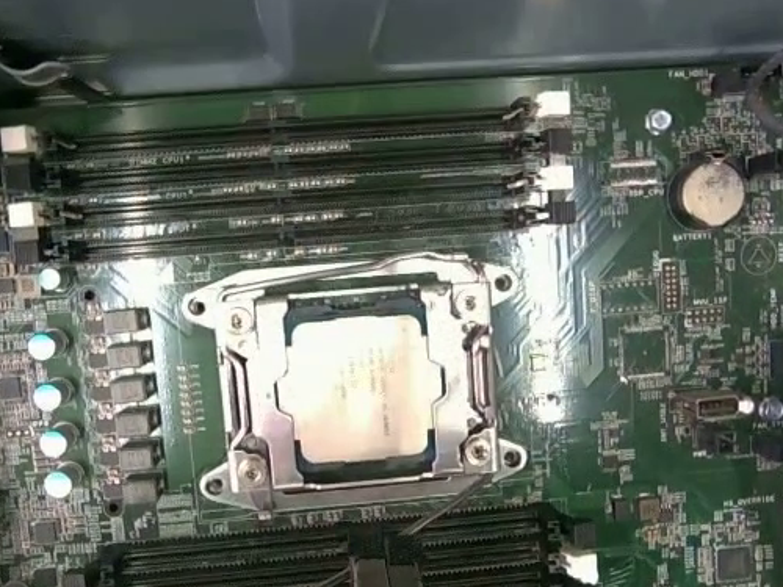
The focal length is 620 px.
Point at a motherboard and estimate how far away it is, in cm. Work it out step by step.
Position in the image: (179, 342)
Edges: (320, 90), (324, 580)
Span in pixels = √((324 − 320)² + (580 − 90)²) = 490 px
Physical span ≈ 15.2 cm
Distance from the camera = focal length × physical span / span in pixels = 620 × 15.2 / 490 = 19.2 cm
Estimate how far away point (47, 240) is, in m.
0.173
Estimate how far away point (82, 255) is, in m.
0.183
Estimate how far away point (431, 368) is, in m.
0.190
